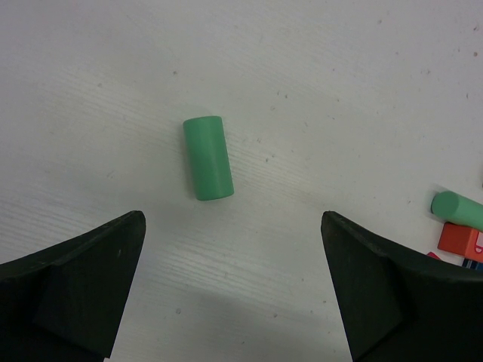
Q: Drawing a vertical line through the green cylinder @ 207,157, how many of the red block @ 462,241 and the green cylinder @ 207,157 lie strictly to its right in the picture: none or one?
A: One.
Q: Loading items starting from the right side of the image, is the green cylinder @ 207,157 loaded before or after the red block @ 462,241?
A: After.
